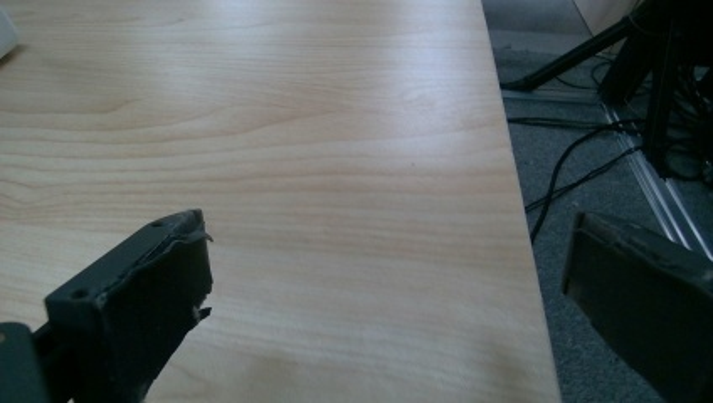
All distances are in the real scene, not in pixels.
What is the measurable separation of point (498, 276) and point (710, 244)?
1.01 m

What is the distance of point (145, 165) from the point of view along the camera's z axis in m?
0.17

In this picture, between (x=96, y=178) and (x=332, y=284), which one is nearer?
(x=332, y=284)

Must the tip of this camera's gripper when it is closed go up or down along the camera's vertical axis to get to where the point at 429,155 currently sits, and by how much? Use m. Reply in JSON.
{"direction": "up", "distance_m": 0.027}

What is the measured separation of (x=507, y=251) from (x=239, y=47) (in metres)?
0.20

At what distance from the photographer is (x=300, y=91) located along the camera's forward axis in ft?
0.66

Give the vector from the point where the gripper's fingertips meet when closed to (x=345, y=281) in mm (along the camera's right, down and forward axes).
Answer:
(-12, 21, 15)

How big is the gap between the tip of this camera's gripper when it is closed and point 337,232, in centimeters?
3.3

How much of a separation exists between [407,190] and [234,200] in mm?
72

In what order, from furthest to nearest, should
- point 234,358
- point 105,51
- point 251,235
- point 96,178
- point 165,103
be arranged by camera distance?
point 105,51 → point 165,103 → point 96,178 → point 251,235 → point 234,358

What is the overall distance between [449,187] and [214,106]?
0.13 meters

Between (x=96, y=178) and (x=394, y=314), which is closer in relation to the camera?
(x=394, y=314)

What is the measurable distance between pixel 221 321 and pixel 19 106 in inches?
7.21

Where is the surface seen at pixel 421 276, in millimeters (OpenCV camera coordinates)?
(23, 26, 129)

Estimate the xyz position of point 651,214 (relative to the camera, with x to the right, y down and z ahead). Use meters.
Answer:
(0.704, 0.031, 0.863)

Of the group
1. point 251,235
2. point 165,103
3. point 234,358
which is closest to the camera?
point 234,358

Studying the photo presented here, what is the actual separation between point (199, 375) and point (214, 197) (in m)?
0.07

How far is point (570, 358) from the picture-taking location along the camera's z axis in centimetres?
65.8

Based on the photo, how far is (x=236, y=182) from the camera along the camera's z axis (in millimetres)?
158

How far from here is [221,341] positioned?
0.378 ft

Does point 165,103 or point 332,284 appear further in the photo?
point 165,103

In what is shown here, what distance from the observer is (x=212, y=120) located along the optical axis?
0.611 feet

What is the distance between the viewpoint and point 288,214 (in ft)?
0.48

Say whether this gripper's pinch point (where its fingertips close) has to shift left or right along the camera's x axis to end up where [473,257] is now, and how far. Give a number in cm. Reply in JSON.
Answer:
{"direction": "right", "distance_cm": 3.4}

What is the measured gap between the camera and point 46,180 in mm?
162

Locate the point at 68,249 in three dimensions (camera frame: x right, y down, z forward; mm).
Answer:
(-109, 18, 138)

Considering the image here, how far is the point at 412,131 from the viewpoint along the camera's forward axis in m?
0.18
